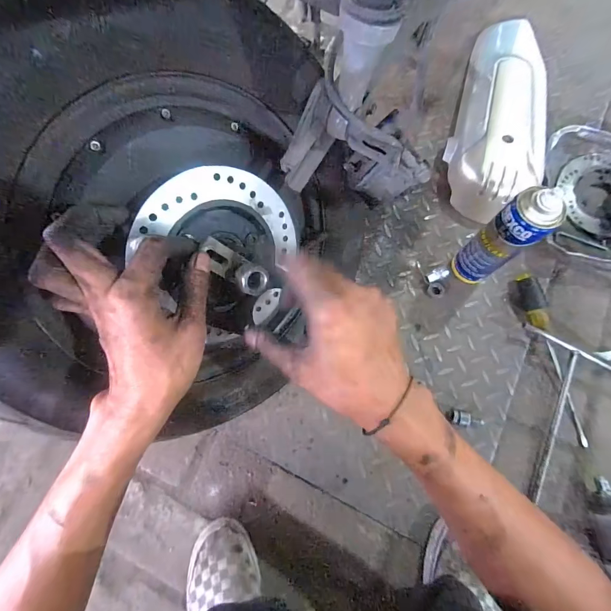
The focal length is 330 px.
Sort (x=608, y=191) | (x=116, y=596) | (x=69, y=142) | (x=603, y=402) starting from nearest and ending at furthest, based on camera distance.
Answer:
(x=69, y=142) → (x=116, y=596) → (x=603, y=402) → (x=608, y=191)

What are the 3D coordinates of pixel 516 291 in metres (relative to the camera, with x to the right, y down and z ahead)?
(0.376, -0.025, 0.595)

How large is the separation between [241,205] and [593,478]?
64.6 cm

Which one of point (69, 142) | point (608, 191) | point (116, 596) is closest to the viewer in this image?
point (69, 142)

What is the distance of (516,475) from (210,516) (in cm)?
46.9

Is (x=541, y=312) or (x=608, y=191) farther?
(x=608, y=191)

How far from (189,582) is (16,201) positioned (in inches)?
19.66

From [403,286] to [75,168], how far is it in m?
0.50

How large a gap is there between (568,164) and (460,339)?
429 millimetres

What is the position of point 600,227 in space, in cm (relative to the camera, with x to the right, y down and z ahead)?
(55.9, -14.8, 63.3)

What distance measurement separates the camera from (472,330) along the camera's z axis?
58.3 centimetres

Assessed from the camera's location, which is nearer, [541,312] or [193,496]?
[193,496]

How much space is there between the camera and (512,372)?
1.850 feet

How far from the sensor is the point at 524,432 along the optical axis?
537 millimetres

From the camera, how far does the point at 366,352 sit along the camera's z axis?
0.791 feet

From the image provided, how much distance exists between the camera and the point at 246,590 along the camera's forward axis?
17.08 inches

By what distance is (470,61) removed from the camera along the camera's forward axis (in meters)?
0.74

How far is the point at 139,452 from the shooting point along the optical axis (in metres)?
0.25

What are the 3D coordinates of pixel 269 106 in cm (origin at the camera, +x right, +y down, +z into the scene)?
(-3.8, -20.8, 35.1)

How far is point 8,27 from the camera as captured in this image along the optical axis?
223 mm

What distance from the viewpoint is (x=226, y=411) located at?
1.446 ft

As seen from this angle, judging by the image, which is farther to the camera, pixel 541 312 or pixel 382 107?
pixel 382 107

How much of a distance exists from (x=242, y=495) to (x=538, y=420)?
1.584 feet
